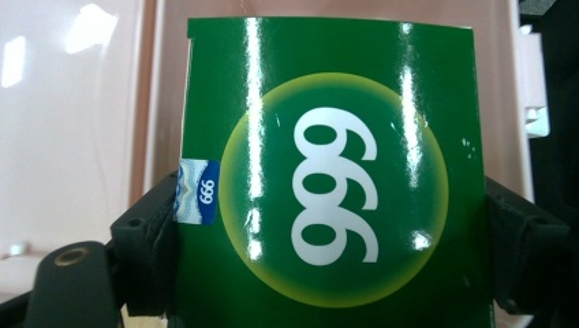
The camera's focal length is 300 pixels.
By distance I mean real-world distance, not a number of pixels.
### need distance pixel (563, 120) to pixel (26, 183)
Close to 38.2 cm.

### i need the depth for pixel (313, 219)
About 7.2 cm from the camera.

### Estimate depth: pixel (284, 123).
Around 7.4 cm.

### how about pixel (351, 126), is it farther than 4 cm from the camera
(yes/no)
yes

